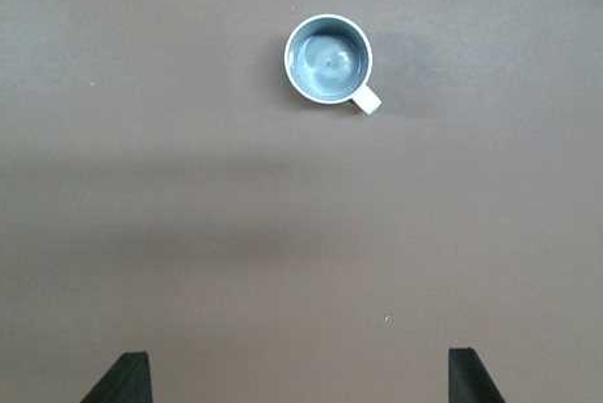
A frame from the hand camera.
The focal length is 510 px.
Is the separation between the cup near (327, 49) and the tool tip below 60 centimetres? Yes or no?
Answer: yes
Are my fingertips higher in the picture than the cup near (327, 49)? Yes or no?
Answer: no
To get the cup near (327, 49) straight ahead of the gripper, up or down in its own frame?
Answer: up
